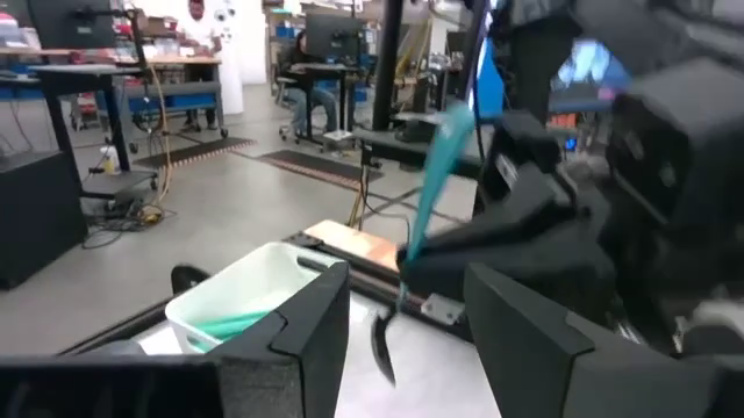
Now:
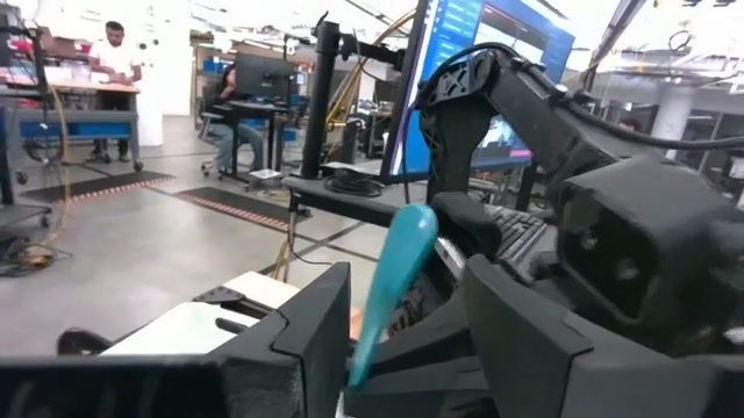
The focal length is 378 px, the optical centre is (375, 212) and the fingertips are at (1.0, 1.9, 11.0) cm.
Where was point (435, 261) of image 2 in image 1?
[493, 176]
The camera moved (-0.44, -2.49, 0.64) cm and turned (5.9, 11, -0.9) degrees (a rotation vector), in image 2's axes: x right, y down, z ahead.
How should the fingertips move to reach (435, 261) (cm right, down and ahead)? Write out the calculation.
In image 1: (493, 176)
Lens distortion: small
Without the rotation = (493, 176) rotated by (-5.9, -11, 0.9) degrees = (417, 217)
Parallax in y = 217 - 261 = -44 px
Pixels from centre = 217 - 212 = 5 px
Depth = (focal length * move down - pixels from centre * move ahead) / parallax = (378 * (-2.49) - 5 * 0.64) / (-44) = (-941.22 - 3.2) / (-44) = -944.42 / (-44) = 21.5 cm
Right of the camera = (x - centre x) * depth / focal length = (435 - 375) * 21.5 / 378 = 3.4 cm
Down from the camera = (y - centre y) * depth / focal length = (261 - 212) * 21.5 / 378 = 2.8 cm
From the fingertips = (right, down, depth) - fingertips = (3.4, 2.8, 21.5) - (1.0, 1.9, 11.0) = (2.4, 0.9, 10.5) cm
Between the fingers? no
